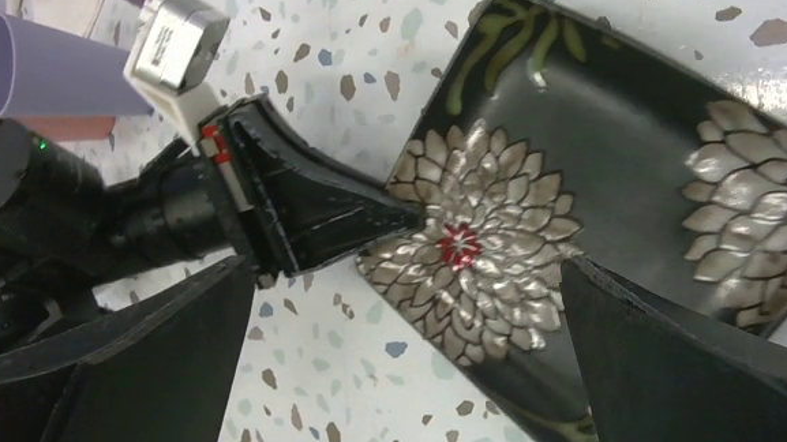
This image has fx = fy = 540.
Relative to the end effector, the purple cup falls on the left.
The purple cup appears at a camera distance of 43.1 cm.
